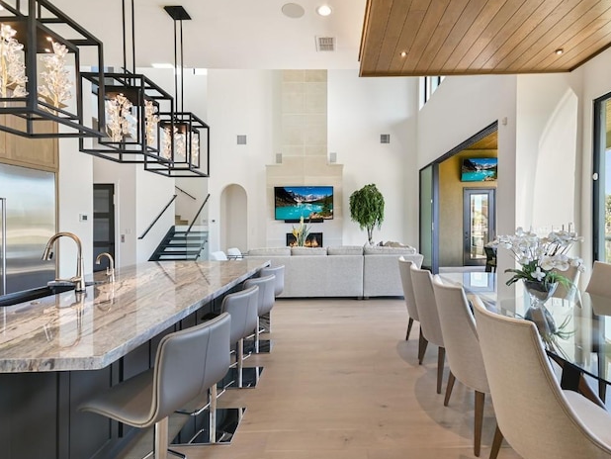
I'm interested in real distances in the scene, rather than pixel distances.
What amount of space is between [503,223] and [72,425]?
4.69 m

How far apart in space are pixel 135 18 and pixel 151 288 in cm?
287

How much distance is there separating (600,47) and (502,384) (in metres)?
3.79

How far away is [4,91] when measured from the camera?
5.71 feet

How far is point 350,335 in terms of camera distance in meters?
4.04

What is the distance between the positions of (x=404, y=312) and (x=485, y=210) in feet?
19.2

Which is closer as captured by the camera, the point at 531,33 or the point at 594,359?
the point at 594,359

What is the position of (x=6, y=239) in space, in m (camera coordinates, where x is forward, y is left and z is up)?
(3.87, 3.13, -0.11)

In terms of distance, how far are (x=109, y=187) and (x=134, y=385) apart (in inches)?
284

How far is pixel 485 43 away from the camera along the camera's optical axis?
3.29m

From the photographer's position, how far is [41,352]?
1.20 m

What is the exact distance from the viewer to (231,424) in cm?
232

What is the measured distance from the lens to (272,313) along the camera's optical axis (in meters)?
5.06

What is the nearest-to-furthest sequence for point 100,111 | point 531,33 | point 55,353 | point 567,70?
point 55,353
point 100,111
point 531,33
point 567,70

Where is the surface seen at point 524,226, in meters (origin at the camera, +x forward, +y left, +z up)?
(4.30, -2.58, 0.04)

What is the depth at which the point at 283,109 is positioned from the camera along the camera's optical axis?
383 inches

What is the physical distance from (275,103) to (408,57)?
6.97 metres

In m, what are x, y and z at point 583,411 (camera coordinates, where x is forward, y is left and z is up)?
(1.50, -1.15, -0.75)

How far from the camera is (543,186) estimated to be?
4260mm

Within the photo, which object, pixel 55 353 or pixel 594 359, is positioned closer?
pixel 55 353

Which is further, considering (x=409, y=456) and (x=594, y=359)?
(x=409, y=456)

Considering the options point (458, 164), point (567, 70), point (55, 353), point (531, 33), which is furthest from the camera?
point (458, 164)

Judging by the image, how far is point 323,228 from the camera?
971 centimetres
